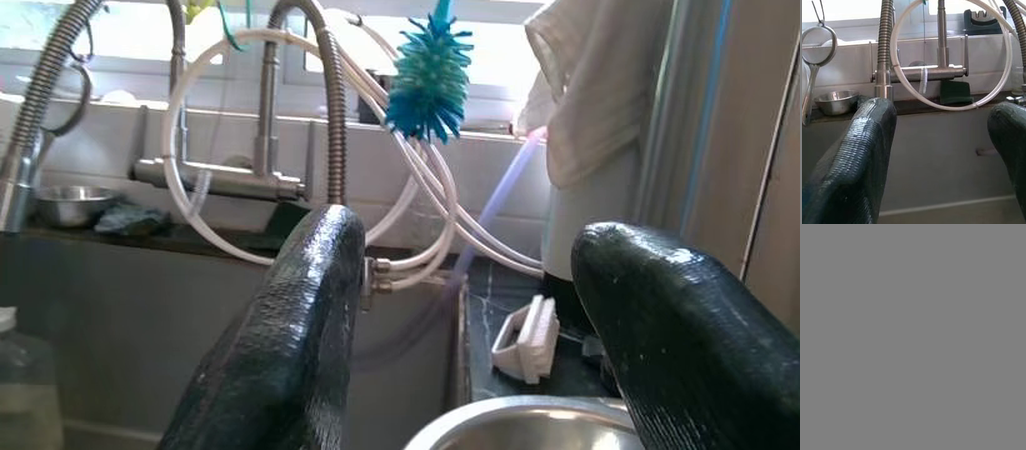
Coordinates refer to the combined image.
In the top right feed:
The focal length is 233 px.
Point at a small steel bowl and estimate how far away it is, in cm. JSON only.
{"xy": [837, 101], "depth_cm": 42.6}
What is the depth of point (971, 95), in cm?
49.9
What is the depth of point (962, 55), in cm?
46.3
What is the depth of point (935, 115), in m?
0.45
